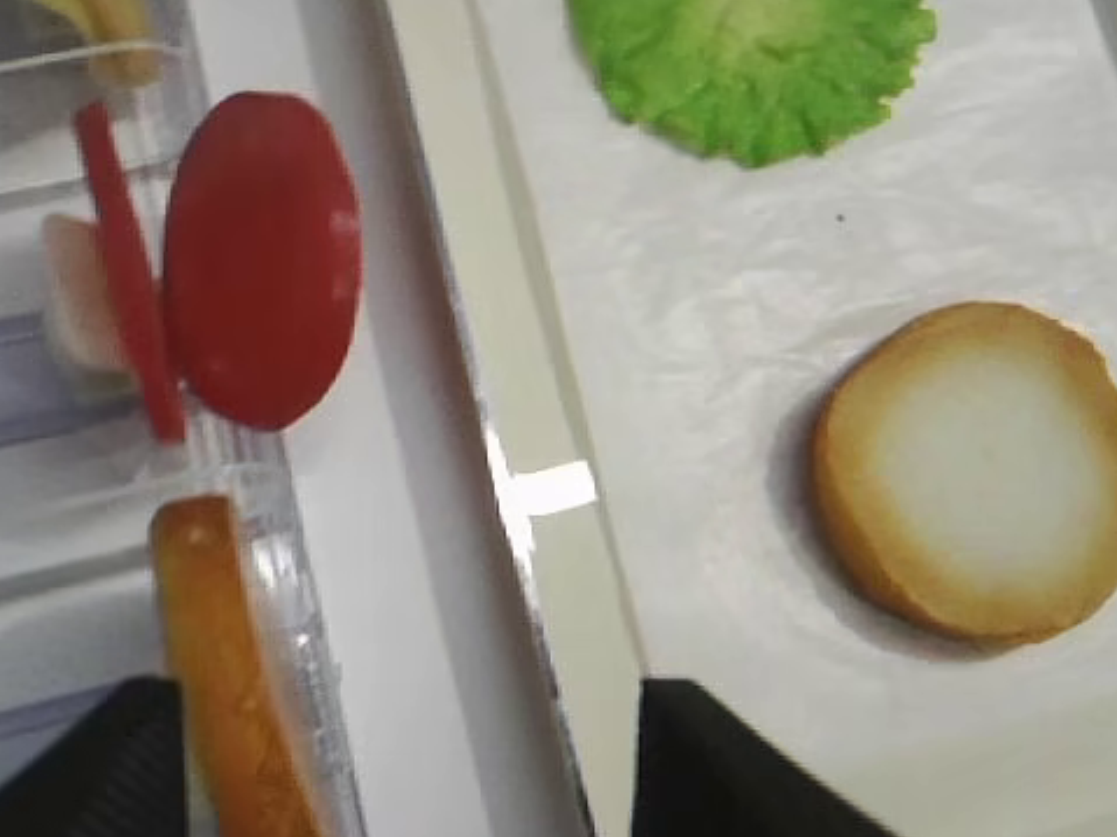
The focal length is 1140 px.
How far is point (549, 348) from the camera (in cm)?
33.6
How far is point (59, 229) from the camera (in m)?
0.272
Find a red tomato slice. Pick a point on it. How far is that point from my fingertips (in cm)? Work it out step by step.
Where the fingertips would meet: pixel (418, 759), depth ≈ 12.1 cm
Red tomato slice: pixel (262, 264), depth ≈ 27.7 cm
Forward = object depth - fingertip depth = 27.7 - 12.1 = 15.6 cm
Right of the fingertips ≈ -3.7 cm
Down from the fingertips ≈ -8.4 cm
Straight-line distance = sqrt(forward^2 + right^2 + down^2) = sqrt(15.6^2 + (-3.7)^2 + (-8.4)^2) = 18.1 cm
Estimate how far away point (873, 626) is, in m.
0.326
